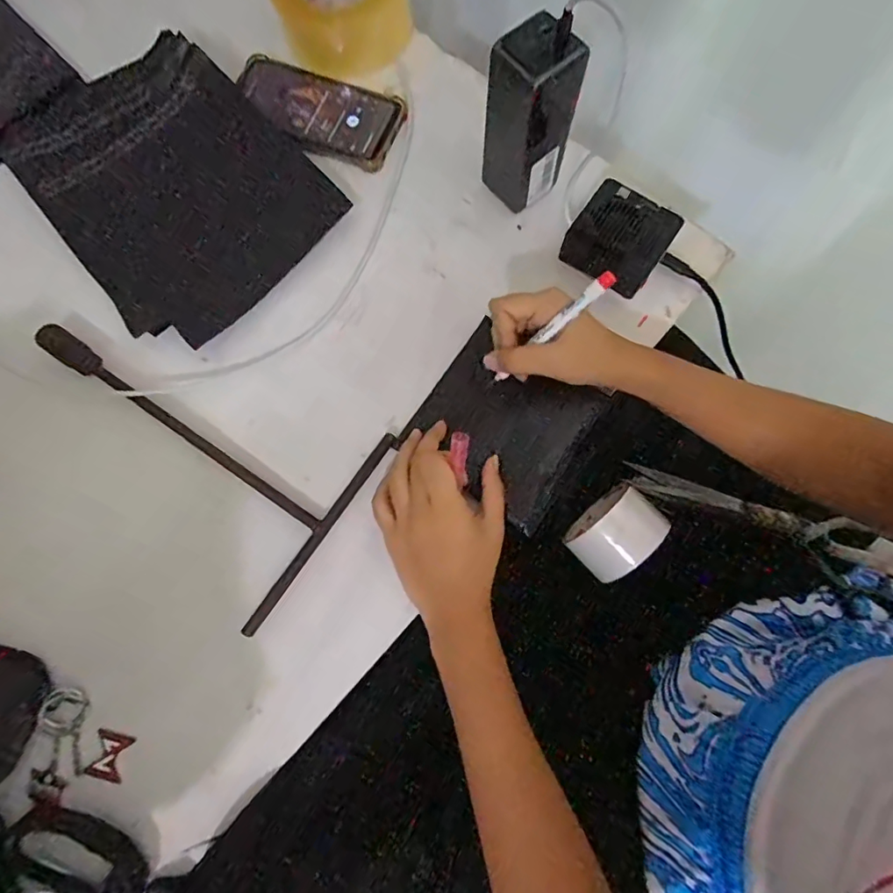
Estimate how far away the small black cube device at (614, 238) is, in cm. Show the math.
Opposite edges: (642, 195), (593, 278)
Actual size across the view ≈ 8.3 cm
Apparent size = √((642 − 593)² + (278 − 195)²) = 96 px
Focal length ≈ 500 px
Distance from the camera = focal length × actual size / apparent size = 500 × 8.3 / 96 = 43.2 cm
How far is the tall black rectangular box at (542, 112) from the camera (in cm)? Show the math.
Opposite edges: (566, 10), (513, 212)
Actual size across the view ≈ 16.3 cm
Apparent size = √((566 − 513)² + (212 − 10)²) = 209 px
Distance from the camera = focal length × actual size / apparent size = 500 × 16.3 / 209 = 39.0 cm
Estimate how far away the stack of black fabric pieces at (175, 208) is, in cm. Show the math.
Opposite edges: (74, 85), (257, 305)
Actual size across the view ≈ 25.7 cm
Apparent size = √((257 − 74)² + (305 − 85)²) = 286 px
Distance from the camera = focal length × actual size / apparent size = 500 × 25.7 / 286 = 44.9 cm
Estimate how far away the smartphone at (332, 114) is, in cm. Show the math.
Opposite edges: (236, 81), (396, 135)
Actual size across the view ≈ 15.9 cm
Apparent size = √((396 − 236)² + (135 − 81)²) = 169 px
Distance from the camera = focal length × actual size / apparent size = 500 × 15.9 / 169 = 47.0 cm
